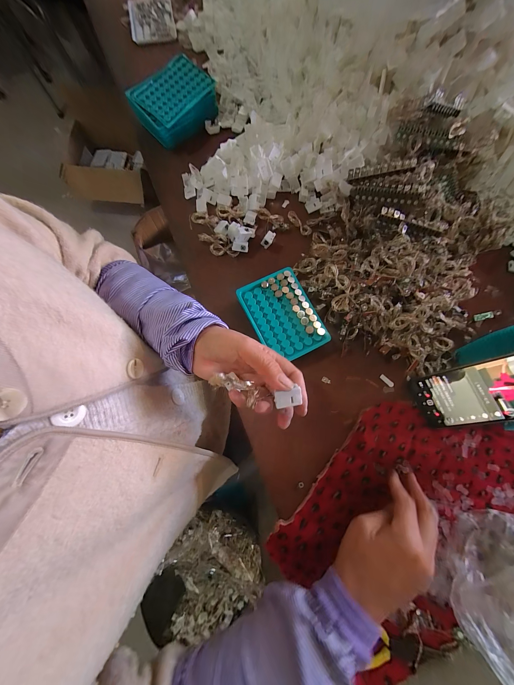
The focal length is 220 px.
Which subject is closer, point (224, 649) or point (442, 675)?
point (224, 649)

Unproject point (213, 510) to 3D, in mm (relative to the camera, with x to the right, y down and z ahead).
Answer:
(-153, 595, 789)

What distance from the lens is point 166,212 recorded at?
415 millimetres

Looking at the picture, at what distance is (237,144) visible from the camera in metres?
0.420

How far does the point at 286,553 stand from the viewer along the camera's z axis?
0.299 metres

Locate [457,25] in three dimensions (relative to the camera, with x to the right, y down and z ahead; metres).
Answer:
(0.315, -0.498, 0.350)

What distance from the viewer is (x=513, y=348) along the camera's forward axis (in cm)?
28.8

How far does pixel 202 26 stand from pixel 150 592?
1.616 metres

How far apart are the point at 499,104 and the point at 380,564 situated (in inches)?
26.14

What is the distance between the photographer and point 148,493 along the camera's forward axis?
0.219 metres

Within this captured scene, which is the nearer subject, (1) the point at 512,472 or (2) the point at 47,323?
(2) the point at 47,323

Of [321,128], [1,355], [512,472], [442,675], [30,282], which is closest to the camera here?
[1,355]

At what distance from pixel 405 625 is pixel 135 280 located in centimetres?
55.8

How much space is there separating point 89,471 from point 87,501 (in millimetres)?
21

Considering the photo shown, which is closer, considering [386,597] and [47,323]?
[47,323]

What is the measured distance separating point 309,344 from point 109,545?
0.297m

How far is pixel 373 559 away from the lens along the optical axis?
0.716 feet

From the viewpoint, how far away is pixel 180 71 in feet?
1.331

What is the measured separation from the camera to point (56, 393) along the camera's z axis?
7.19 inches

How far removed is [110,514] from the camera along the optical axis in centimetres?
18.5

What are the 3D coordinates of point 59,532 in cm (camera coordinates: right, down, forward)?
(-13.7, 13.2, 15.5)

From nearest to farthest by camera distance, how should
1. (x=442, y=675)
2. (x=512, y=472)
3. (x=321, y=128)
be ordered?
(x=442, y=675) → (x=512, y=472) → (x=321, y=128)

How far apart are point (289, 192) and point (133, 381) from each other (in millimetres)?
420
